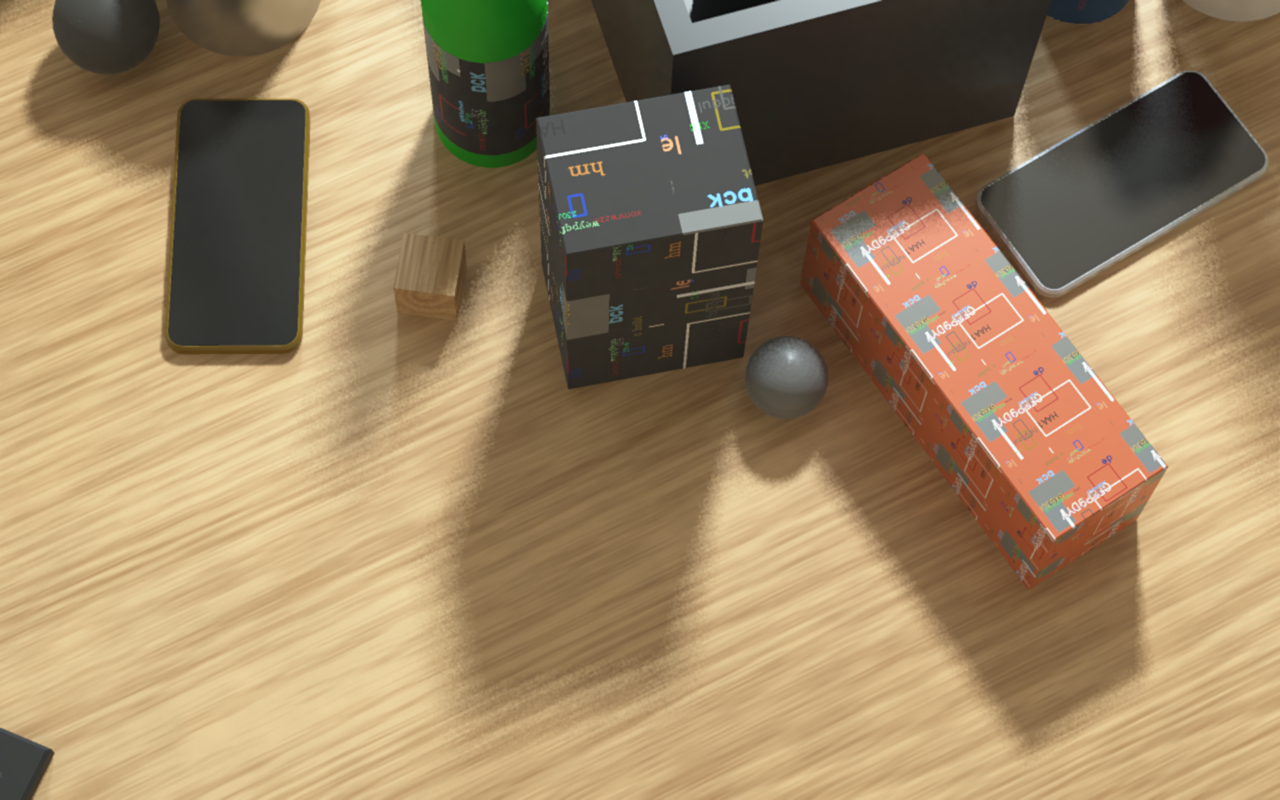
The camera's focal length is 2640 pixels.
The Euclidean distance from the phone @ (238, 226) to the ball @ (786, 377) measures 0.30m.
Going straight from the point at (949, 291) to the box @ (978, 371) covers 0.04m.
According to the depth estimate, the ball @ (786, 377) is 1.33m from the camera.
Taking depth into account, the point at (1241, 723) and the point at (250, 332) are 0.54m apart.
